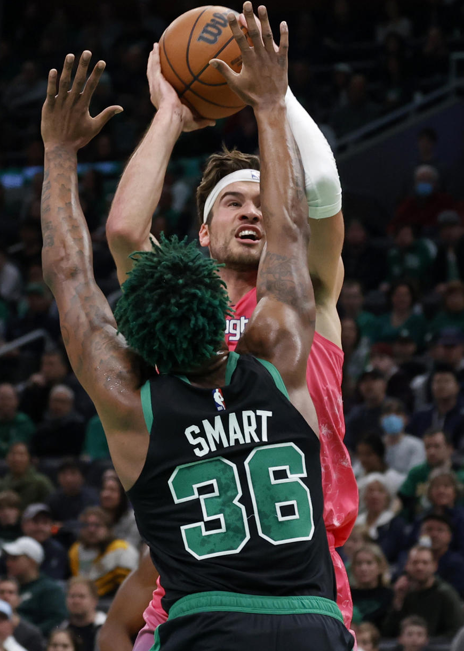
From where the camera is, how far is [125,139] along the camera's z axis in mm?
30164

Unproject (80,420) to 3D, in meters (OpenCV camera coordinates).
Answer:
(-1.40, 0.88, 21.66)

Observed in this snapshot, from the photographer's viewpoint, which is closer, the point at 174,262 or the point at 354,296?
the point at 174,262

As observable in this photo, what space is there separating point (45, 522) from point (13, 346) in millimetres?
5646

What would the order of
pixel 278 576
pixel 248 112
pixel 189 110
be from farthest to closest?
pixel 248 112 → pixel 189 110 → pixel 278 576

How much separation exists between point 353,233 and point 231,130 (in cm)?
515

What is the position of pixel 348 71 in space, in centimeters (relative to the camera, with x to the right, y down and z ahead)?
(142, -311, 2851)

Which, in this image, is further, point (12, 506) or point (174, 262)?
point (12, 506)

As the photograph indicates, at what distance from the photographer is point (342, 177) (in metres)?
27.8

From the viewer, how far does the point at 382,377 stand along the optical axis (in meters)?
19.0

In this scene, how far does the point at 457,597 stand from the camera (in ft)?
47.5

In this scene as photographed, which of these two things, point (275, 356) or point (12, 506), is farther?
point (12, 506)

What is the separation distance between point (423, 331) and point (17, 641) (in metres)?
6.41

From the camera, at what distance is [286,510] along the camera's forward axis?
18.7ft

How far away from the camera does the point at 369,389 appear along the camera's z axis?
18.8m

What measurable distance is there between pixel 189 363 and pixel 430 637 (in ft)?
29.1

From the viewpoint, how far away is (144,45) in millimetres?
32613

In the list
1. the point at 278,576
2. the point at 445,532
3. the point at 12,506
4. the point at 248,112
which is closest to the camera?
the point at 278,576

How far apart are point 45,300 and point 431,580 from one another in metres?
11.0

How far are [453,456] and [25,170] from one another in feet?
45.2

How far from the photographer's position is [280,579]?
5.66m

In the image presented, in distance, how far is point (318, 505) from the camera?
5869mm

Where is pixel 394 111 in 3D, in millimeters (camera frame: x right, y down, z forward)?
(1973, -2608, 28355)
